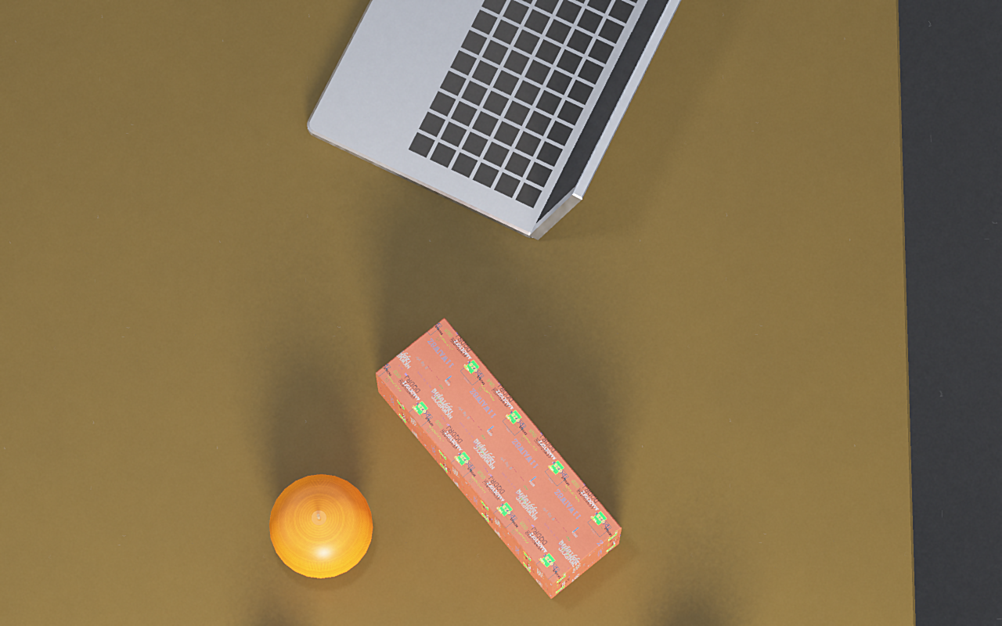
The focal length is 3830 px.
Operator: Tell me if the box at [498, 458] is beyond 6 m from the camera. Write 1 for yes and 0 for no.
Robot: 0
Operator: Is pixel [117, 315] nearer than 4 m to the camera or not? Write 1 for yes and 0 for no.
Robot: 1
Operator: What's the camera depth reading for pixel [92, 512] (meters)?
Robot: approx. 3.01 m
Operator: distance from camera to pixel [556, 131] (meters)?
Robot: approx. 3.06 m
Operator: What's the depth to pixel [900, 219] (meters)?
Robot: approx. 3.06 m
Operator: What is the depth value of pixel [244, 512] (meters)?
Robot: approx. 3.01 m
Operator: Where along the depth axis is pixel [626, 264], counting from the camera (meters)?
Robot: approx. 3.05 m
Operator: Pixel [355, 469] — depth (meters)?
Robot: approx. 3.02 m
